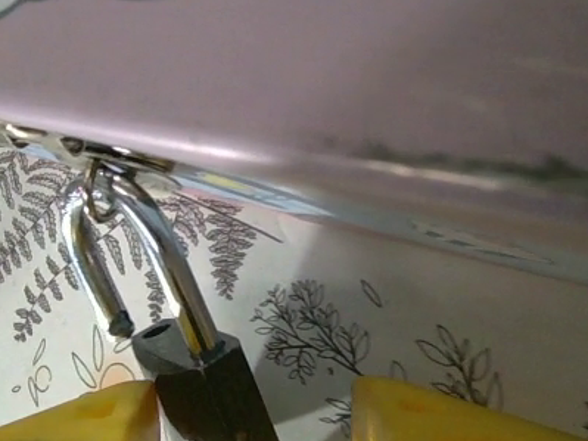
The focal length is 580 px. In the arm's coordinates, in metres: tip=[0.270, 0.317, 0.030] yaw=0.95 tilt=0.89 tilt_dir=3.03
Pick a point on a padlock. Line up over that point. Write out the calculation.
Padlock: pixel (217, 421)
Spot straight below the gripper: (256, 407)
Gap right in the picture ~ 0.002 m
Gap up in the picture ~ -0.001 m
Picture right, in the arm's axes = (cos(yaw), sin(yaw)) = (cos(0.95), sin(0.95)) = (0.582, 0.813)
Picture up, in the arm's axes = (-sin(yaw), cos(yaw)) = (-0.813, 0.582)
Move = gap right * picture right + gap up * picture up = 0.002 * (0.582, 0.813) + (-0.001) * (-0.813, 0.582) = (0.002, 0.001) m
New position = tip + move = (0.270, 0.317) + (0.002, 0.001) = (0.272, 0.318) m
Distance to move = sqrt(0.002**2 + 0.001**2) = 0.002 m
Lined up before moving (within 0.02 m)? 0.002 < 0.02, so yes
